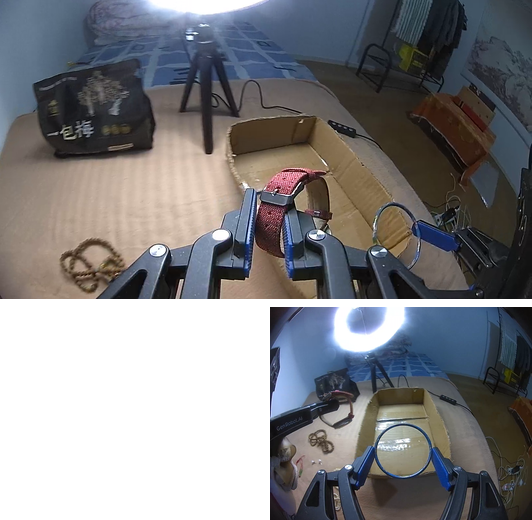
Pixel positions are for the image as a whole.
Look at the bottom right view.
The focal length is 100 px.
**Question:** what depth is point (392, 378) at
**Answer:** 54.0 cm.

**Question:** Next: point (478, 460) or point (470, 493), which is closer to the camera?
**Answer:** Point (470, 493).

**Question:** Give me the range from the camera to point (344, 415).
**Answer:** 34.3 cm.

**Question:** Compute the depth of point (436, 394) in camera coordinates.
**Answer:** 40.9 cm.

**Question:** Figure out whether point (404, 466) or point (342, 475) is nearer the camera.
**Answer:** Point (342, 475).

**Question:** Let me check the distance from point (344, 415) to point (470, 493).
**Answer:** 46.7 cm.

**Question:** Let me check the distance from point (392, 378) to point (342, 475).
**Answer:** 55.8 cm.

